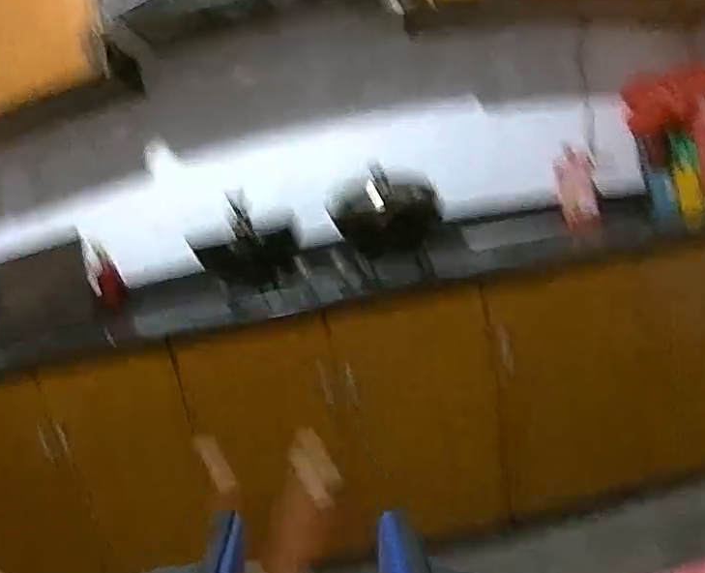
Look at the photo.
farther from lens, pixel column 435, row 376 or pixel column 306, row 229 - pixel column 306, row 229
depth to pixel column 373, row 274 - 148 centimeters
pixel column 309, row 391 camera range - 139 centimeters
depth reading for pixel column 299, row 135 - 189 centimeters
